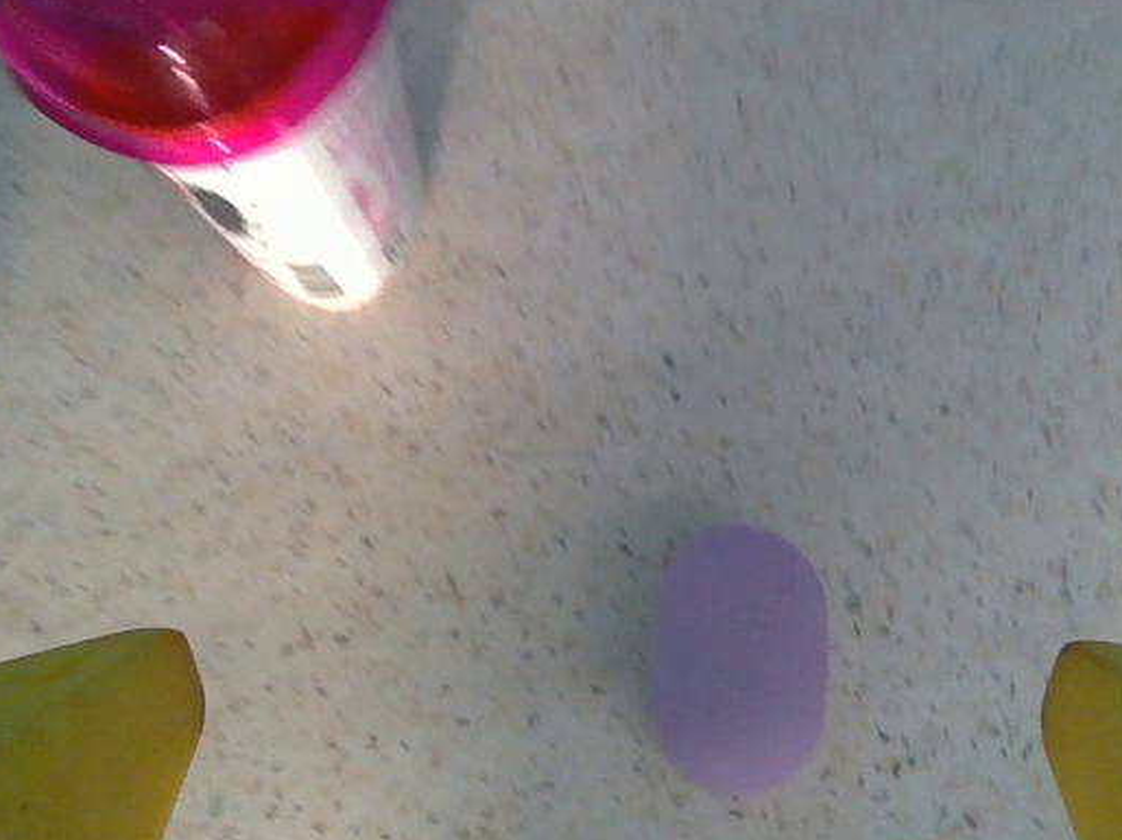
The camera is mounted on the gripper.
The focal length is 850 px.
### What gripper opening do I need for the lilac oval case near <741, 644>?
About 4.3 cm across.

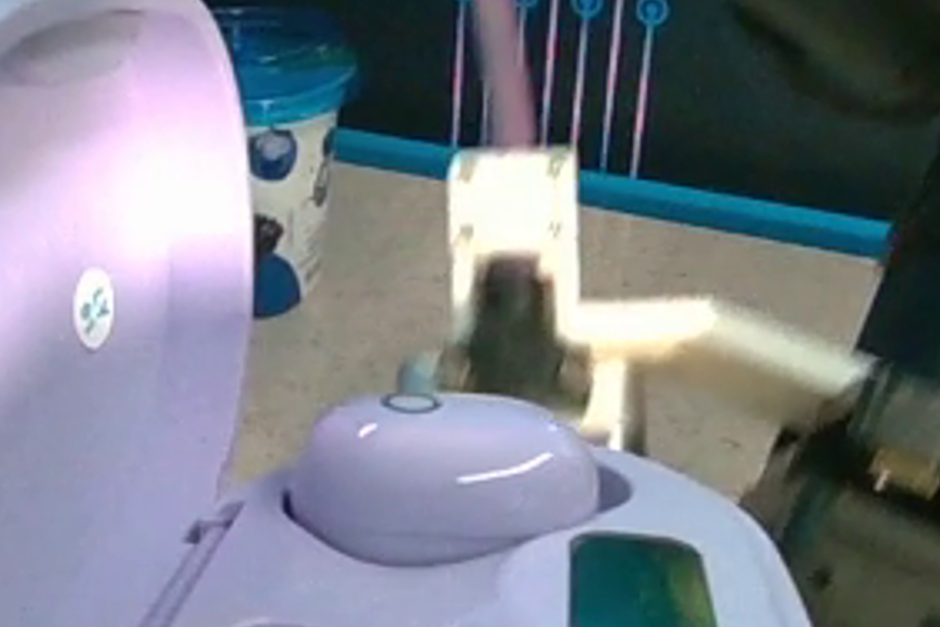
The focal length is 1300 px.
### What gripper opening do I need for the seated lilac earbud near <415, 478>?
About 1.1 cm across.

